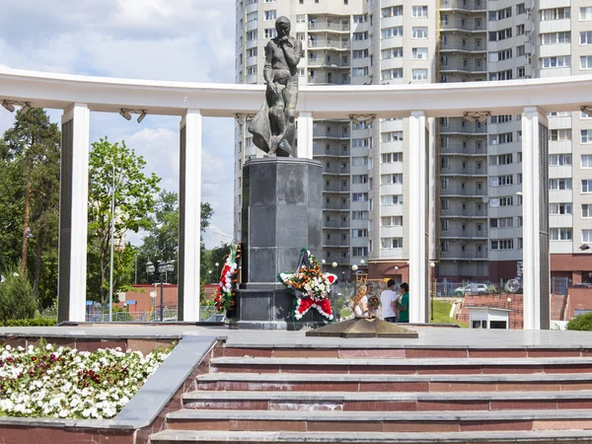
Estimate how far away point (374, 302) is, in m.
15.594
